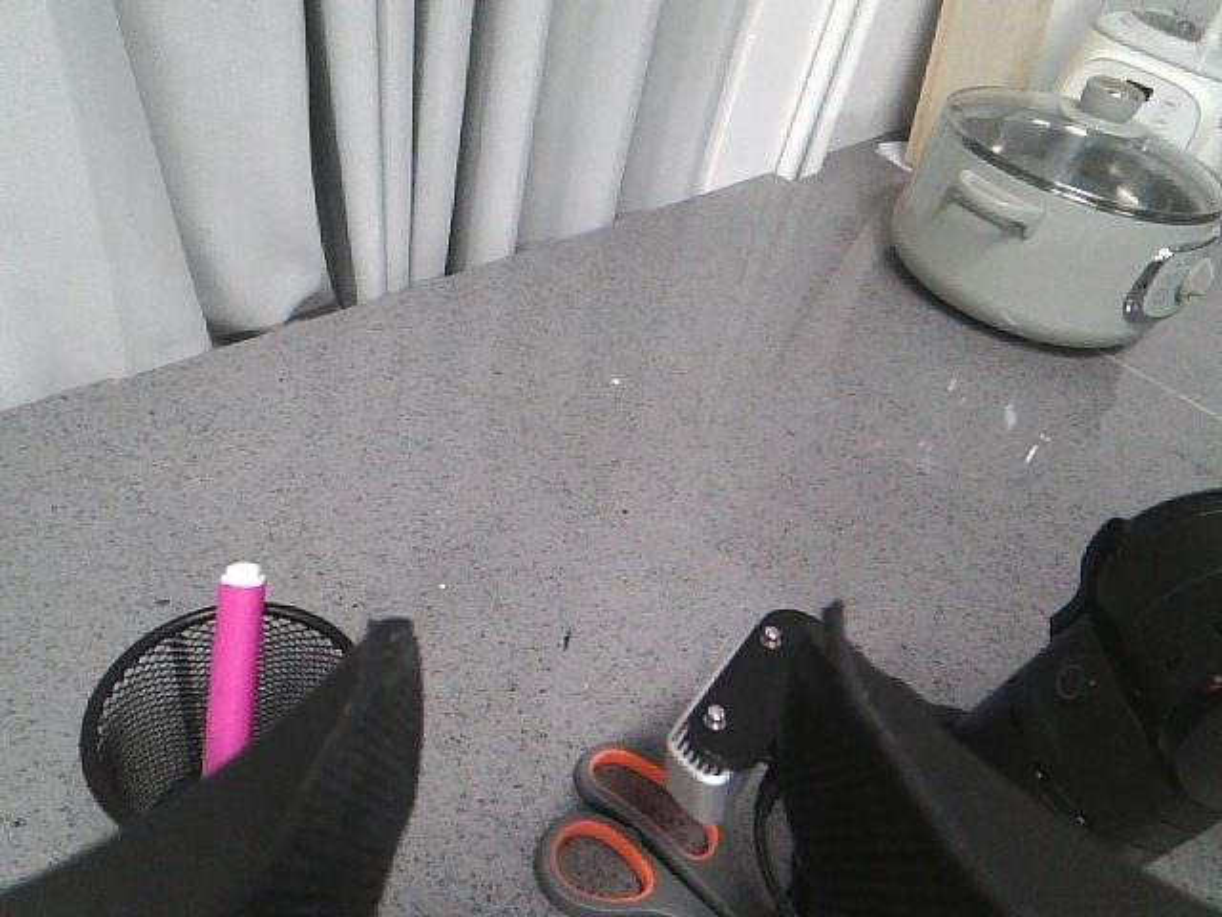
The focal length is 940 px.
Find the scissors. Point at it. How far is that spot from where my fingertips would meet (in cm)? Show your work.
Where the fingertips would meet: at (608, 688), depth ≈ 11.6 cm
Scissors: at (676, 858), depth ≈ 40.2 cm
Ahead = object depth - fingertip depth = 40.2 - 11.6 = 28.6 cm
Right of the fingertips ≈ 2.8 cm
Down from the fingertips ≈ 15.3 cm
Distance = sqrt(ahead^2 + right^2 + down^2) = sqrt(28.6^2 + 2.8^2 + 15.3^2) = 32.6 cm
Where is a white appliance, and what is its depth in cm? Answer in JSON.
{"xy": [1159, 46], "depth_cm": 102.0}
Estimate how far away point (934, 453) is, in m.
0.662
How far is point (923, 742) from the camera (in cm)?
8.6
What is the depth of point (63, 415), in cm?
51.9
